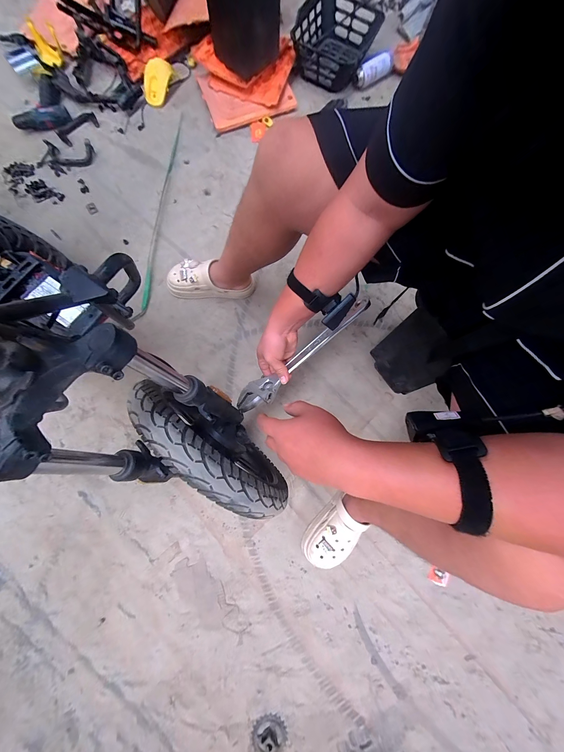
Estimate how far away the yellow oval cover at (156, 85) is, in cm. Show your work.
Edge pixels: (161, 58), (150, 105)
Real span ≈ 18.4 cm
Apparent span = √((161 − 150)² + (105 − 58)²) = 48 px
Focal length ≈ 260 px
Depth = focal length × real span ÷ apparent span = 260 × 18.4 ÷ 48 = 99.7 cm
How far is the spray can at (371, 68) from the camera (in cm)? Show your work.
Edge pixels: (354, 82), (393, 57)
Real span ≈ 17.7 cm
Apparent span = √((393 − 354)² + (82 − 57)²) = 46 px
Depth = focal length × real span ÷ apparent span = 260 × 17.7 ÷ 46 = 100.0 cm
